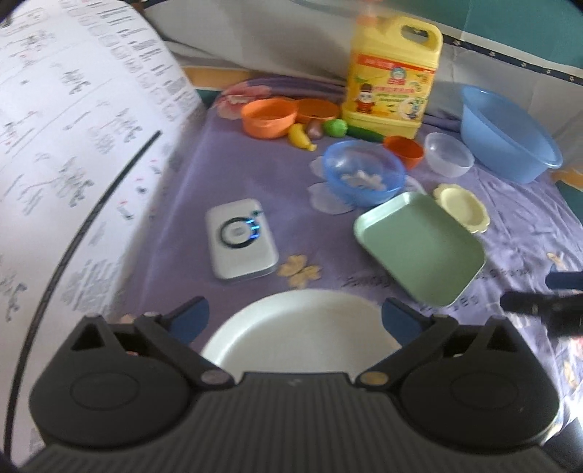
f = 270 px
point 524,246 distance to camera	30.0 cm
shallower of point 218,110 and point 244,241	point 244,241
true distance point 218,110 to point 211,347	43.3 cm
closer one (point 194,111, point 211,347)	point 211,347
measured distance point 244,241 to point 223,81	43.4 cm
